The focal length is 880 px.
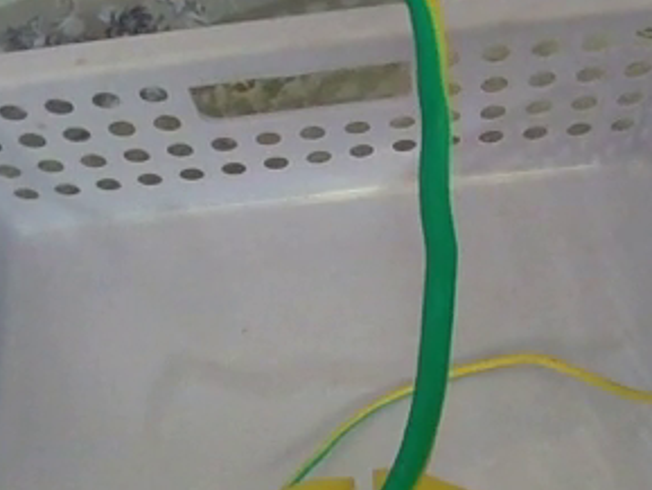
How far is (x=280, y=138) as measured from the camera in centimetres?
28.9

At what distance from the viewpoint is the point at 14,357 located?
1.004ft

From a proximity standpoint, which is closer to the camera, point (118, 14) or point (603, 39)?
point (603, 39)

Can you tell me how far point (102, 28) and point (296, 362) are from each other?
0.133 m

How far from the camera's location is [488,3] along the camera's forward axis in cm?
25.0

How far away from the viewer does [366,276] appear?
0.302 meters

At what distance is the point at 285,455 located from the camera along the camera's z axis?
28.2cm

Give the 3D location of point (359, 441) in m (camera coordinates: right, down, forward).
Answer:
(0.011, 0.061, 0.281)

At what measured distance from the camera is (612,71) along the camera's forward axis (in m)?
0.263

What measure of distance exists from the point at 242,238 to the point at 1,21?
0.107m

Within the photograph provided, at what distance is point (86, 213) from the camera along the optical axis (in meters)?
0.316

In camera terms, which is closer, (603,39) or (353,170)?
(603,39)

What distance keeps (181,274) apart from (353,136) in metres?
0.078

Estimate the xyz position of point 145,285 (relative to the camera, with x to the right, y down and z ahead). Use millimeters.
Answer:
(-63, 14, 310)

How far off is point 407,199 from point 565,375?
8.1cm

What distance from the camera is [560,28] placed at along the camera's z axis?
24.9cm

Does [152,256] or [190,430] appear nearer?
[190,430]

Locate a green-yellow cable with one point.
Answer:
(432,165)
